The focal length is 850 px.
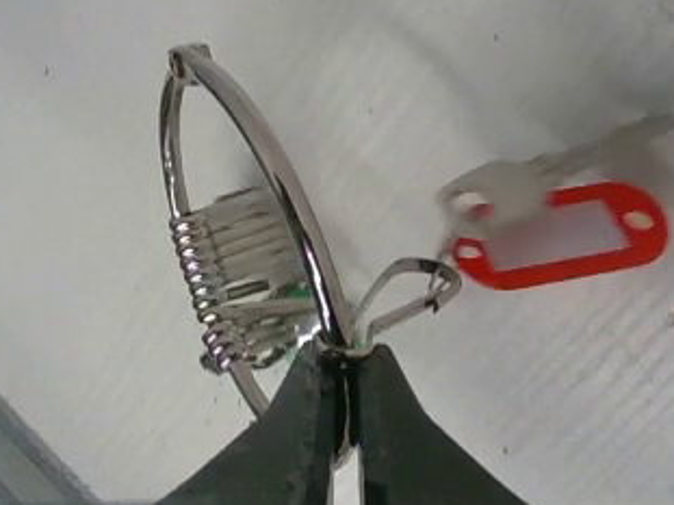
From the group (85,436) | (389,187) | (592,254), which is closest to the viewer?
(592,254)

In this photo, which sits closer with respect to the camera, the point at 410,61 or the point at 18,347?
the point at 410,61

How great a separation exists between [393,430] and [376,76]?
0.12 meters

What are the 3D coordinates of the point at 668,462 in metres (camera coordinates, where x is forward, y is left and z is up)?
(0.199, -0.079, -0.050)

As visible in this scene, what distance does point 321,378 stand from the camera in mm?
122

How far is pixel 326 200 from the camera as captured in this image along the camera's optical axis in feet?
0.73

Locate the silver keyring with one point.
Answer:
(230, 191)

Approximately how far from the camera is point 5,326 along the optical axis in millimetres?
295

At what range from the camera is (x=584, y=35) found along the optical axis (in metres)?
0.18

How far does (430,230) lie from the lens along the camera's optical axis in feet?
0.69

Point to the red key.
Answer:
(562, 230)

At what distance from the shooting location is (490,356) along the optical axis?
212mm

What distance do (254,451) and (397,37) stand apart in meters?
0.13

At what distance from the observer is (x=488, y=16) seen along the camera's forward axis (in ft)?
0.62

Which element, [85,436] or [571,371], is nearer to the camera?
[571,371]

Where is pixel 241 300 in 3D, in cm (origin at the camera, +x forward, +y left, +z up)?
(19.3, 2.2, -1.1)

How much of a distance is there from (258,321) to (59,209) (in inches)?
4.19

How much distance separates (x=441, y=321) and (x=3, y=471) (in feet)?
0.65

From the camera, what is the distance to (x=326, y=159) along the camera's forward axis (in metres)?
0.22
